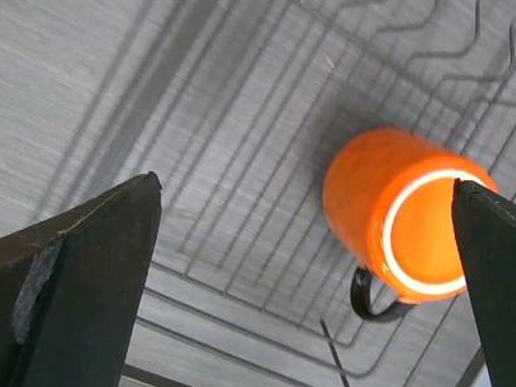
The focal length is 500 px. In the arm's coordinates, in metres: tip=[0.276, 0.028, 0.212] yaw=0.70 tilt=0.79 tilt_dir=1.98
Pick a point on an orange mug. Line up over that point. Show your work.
Orange mug: pixel (390, 182)
Going straight down, the gripper lands at: (228, 118)
Error right in the picture: about 0.073 m
Error up in the picture: about -0.025 m
Picture right, in the arm's axes = (cos(yaw), sin(yaw)) = (cos(0.70), sin(0.70)) = (0.765, 0.644)
Picture up, in the arm's axes = (-sin(yaw), cos(yaw)) = (-0.644, 0.765)
Move = error right * picture right + error up * picture up = 0.073 * (0.765, 0.644) + (-0.025) * (-0.644, 0.765) = (0.072, 0.028) m
Target = tip + move = (0.276, 0.028) + (0.072, 0.028) = (0.348, 0.056) m
Length of the move = sqrt(0.072^2 + 0.028^2) = 0.077 m
Lined up already (within 0.02 m)? 0.077 >= 0.02, so no
